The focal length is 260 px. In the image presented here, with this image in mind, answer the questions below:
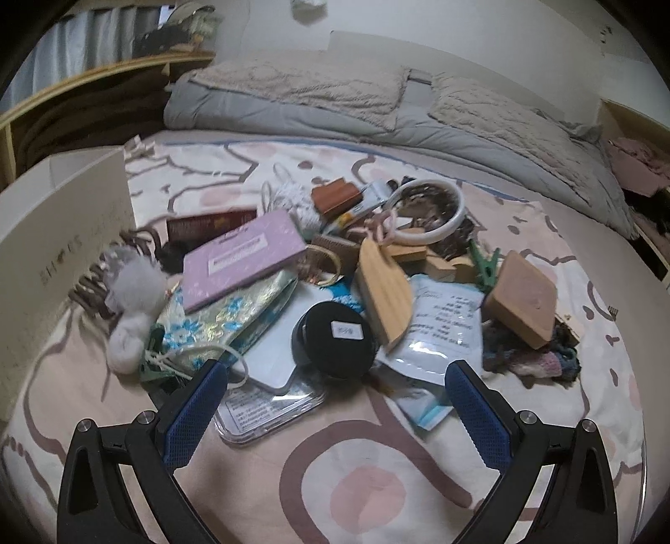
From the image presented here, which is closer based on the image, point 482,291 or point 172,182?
point 482,291

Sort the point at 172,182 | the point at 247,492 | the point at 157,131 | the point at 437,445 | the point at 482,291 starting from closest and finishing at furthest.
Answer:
the point at 247,492, the point at 437,445, the point at 482,291, the point at 172,182, the point at 157,131

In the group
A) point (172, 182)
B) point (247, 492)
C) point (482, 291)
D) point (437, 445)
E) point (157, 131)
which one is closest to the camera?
point (247, 492)

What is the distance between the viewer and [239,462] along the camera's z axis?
11.0 centimetres

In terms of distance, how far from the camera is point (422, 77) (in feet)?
2.359

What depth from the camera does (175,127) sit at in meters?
0.608

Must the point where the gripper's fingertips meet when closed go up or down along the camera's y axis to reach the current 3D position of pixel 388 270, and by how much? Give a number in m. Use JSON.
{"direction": "up", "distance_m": 0.049}

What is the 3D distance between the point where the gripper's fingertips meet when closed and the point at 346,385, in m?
0.033

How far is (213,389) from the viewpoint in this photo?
0.301ft

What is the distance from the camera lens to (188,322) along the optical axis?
0.469 feet

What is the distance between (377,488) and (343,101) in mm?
809

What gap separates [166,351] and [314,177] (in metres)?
0.317

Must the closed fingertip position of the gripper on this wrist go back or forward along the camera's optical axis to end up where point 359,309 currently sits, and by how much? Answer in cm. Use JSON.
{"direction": "forward", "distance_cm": 5.9}

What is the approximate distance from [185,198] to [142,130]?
0.588 metres

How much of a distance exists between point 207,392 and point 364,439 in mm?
91

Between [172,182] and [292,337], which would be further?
[172,182]

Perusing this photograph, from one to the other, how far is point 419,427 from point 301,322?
97mm

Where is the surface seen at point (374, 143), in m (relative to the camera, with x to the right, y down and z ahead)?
(0.104, -0.408, 0.645)

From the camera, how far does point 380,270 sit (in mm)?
180

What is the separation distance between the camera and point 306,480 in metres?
0.108

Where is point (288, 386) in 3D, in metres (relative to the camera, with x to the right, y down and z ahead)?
(-0.027, 0.055, 0.134)

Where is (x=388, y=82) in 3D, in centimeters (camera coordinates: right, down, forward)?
(16.5, -66.1, 62.6)

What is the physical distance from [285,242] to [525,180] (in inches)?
31.82

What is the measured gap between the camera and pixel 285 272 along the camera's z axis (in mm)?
163

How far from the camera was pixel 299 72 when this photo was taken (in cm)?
59.7

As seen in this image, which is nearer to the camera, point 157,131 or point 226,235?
point 226,235

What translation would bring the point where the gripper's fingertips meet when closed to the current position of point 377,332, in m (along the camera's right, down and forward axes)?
(0.023, -0.009, 0.028)
